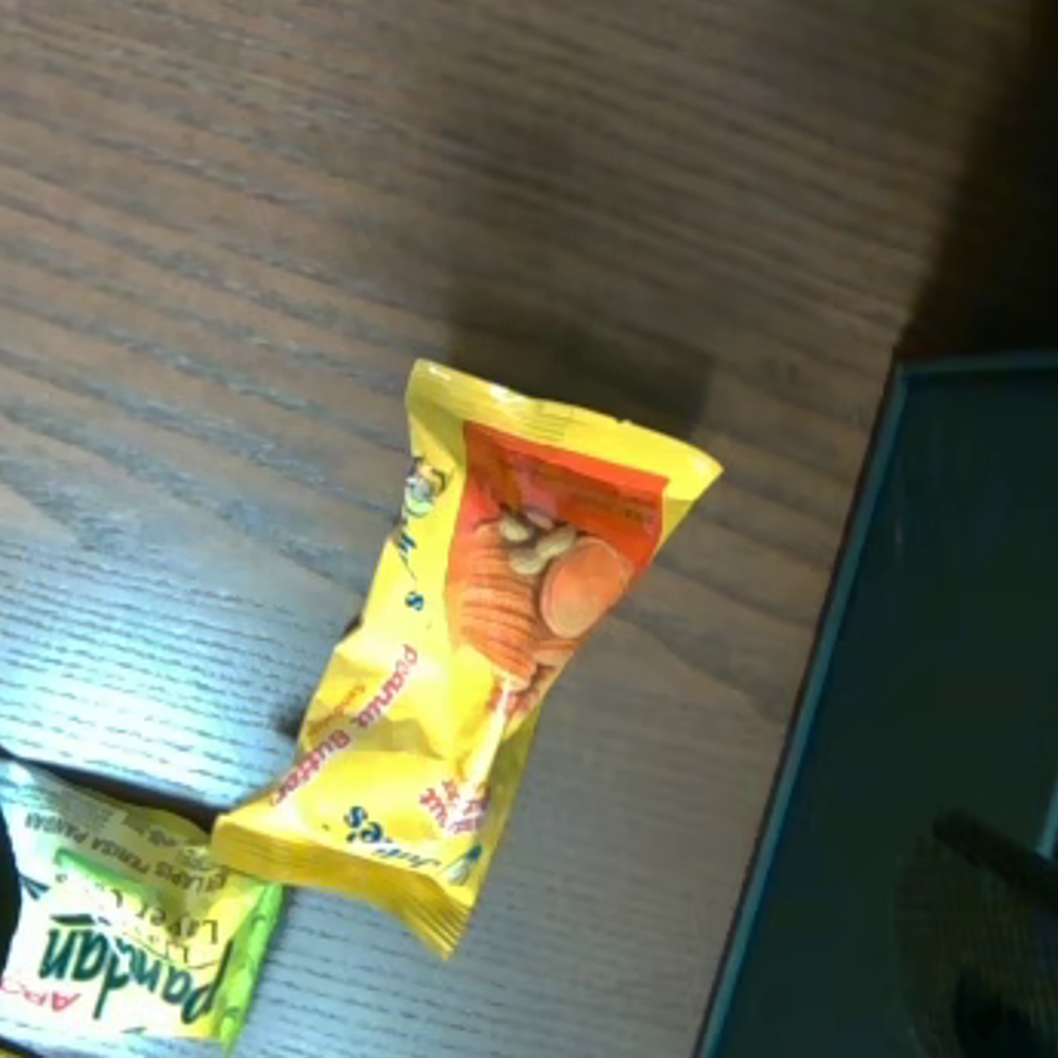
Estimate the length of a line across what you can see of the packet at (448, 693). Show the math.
Physical span ≈ 10.8 cm
Opposite edges: (361, 895), (571, 408)
Span in the image = √((571 - 361)² + (895 - 408)²) = 530 px
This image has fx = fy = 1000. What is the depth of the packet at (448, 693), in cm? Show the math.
Distance = focal length · physical span / span in the image = 1000 · 10.8 / 530 = 20.4 cm
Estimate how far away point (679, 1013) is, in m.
0.24
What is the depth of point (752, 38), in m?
0.22
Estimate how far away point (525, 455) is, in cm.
18.8
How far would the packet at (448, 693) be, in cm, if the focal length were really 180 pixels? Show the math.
Distance = focal length · physical span / span in the image = 180 · 10.8 / 530 = 3.7 cm
